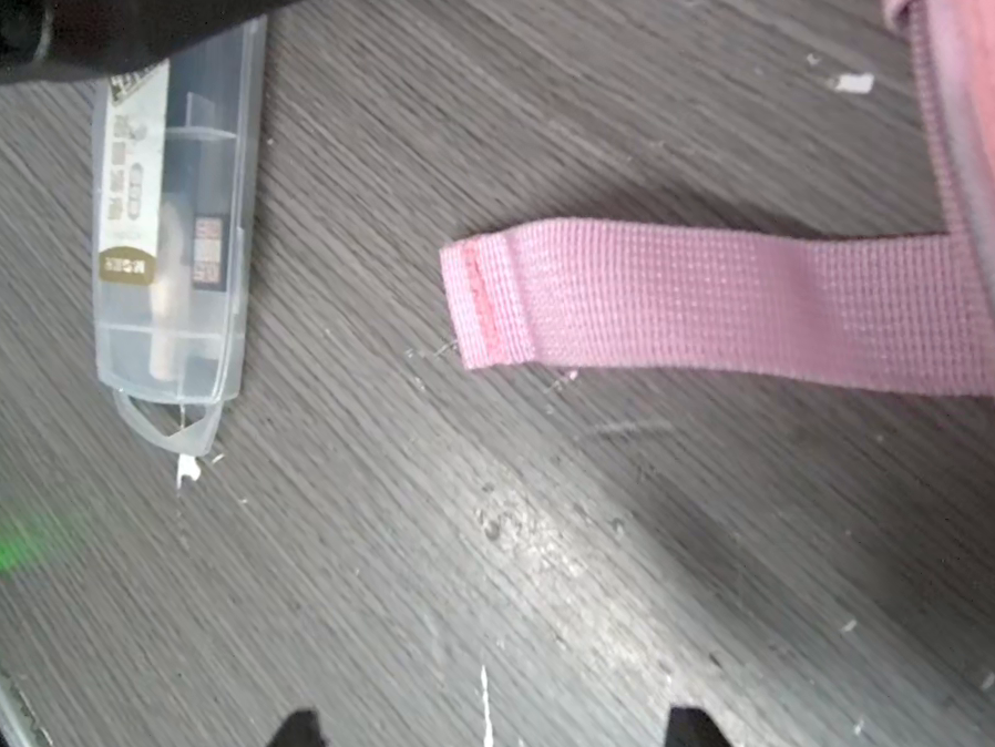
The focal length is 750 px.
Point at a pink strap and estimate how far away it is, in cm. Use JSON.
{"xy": [572, 289], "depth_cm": 13.8}
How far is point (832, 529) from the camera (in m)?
0.132
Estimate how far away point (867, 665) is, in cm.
12.9
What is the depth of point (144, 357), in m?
0.182
